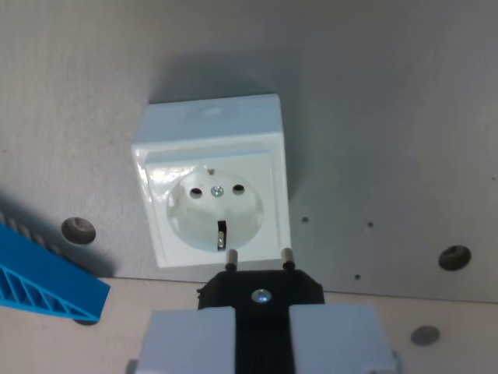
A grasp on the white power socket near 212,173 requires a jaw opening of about 6 centimeters.
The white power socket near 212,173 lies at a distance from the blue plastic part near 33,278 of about 12 centimeters.
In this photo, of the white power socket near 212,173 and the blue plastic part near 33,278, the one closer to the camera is the white power socket.
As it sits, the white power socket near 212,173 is 5 centimeters tall.
